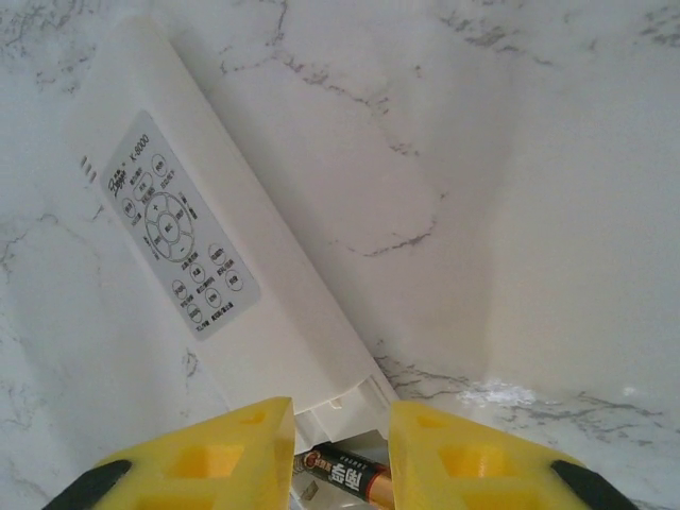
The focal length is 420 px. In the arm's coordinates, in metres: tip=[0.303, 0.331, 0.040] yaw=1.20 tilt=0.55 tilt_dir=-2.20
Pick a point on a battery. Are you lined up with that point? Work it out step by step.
Battery: pixel (345, 473)
Spot straight below the gripper: (377, 381)
Offset right in the image ≈ -0.006 m
Offset up in the image ≈ -0.028 m
Image right, in the arm's axes = (cos(yaw), sin(yaw)) = (cos(1.20), sin(1.20)) = (0.362, 0.932)
Image up, in the arm's axes = (-sin(yaw), cos(yaw)) = (-0.932, 0.362)
Move = offset right · image right + offset up · image up = -0.006 · (0.362, 0.932) + (-0.028) · (-0.932, 0.362) = (0.024, -0.016) m
New position = tip + move = (0.303, 0.331) + (0.024, -0.016) = (0.327, 0.315) m
Length of the move = √(0.024² + (-0.016)²) = 0.029 m
Lined up (within 0.02 m)? 0.029 ≥ 0.02, so no
